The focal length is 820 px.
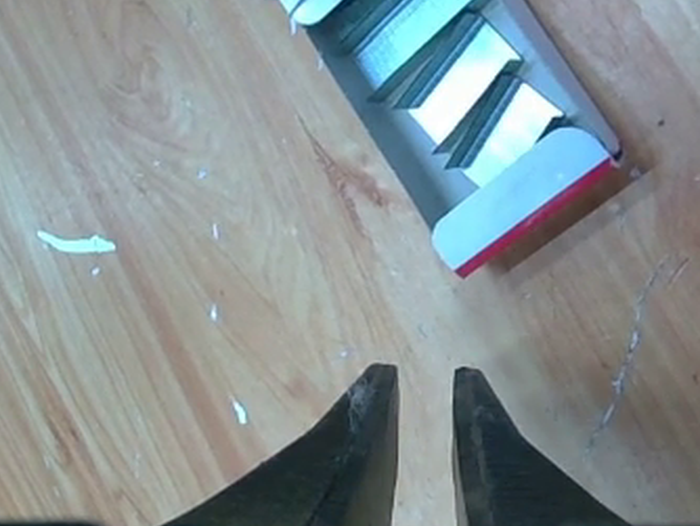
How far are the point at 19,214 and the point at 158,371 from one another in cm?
6.8

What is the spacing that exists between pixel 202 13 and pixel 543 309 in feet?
0.348

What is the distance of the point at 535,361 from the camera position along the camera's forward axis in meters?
0.158

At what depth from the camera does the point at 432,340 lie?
17.2cm

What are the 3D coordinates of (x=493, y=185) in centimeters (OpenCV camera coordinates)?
(2.6, -1.4, 14.8)

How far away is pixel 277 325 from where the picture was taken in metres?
0.199

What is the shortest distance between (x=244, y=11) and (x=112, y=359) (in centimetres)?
10.8

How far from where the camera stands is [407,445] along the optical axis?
0.596 feet

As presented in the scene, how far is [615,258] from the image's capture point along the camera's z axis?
14.5cm

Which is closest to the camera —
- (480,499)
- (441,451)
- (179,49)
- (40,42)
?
(480,499)

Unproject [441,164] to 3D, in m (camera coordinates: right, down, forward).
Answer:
(0.018, -0.019, 0.160)

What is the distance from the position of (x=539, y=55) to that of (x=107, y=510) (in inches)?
7.57

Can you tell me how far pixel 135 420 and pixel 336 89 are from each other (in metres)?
0.118

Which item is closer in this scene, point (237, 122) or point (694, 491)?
point (694, 491)

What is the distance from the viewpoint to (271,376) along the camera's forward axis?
20.4 cm

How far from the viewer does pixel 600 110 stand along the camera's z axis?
0.465 ft

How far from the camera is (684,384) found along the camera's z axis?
0.140m

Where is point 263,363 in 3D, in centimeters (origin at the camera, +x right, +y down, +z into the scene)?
(-2.1, 2.5, 20.5)

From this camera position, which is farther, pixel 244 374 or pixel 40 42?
pixel 40 42

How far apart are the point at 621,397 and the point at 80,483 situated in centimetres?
18.1

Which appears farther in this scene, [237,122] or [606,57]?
[237,122]

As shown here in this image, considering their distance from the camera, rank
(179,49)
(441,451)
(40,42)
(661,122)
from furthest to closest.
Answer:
(40,42) > (179,49) > (441,451) > (661,122)

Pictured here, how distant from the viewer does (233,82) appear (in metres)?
0.194
